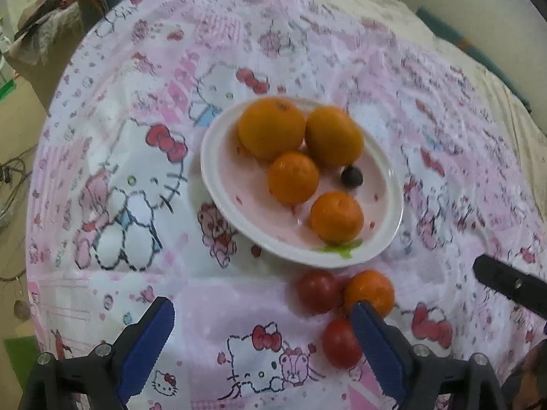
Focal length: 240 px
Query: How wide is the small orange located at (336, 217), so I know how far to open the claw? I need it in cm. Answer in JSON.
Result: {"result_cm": 4.3}
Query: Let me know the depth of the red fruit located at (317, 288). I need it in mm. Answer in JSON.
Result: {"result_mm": 164}
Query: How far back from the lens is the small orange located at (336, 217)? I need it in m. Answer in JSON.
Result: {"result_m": 0.176}
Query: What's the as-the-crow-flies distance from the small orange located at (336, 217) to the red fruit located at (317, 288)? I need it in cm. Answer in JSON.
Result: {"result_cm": 5.6}
